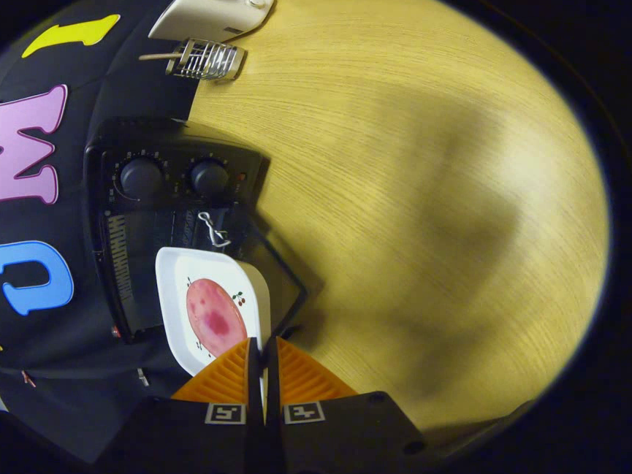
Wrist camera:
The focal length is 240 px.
> How far is the point at [65, 227] from me, looking through this camera? Reply in plain English.
It's 362 millimetres away.
> What depth does the camera see the light wooden table near [412, 189] at? Reply in plain English.
It's about 159 millimetres away.
> distance from camera to the black toaster oven near [170, 182]? Reply in plain English.
The depth is 175 millimetres.
> Between the point at [128, 191] and the black toaster oven near [170, 182], how far is it? Reply in plain English.
About 42 millimetres, straight-line.
> How far off is the point at [81, 250] from whoever took this picture? Reply in plain English.
424 millimetres or so.
> Work out how far the point at [289, 158] is from the camera's viewpoint. Reply in plain English.
About 219 millimetres from the camera.
> Of the point at [160, 197] and the point at [313, 380], which sits deeper in the scene? Reply in plain English.
Probably the point at [160, 197].
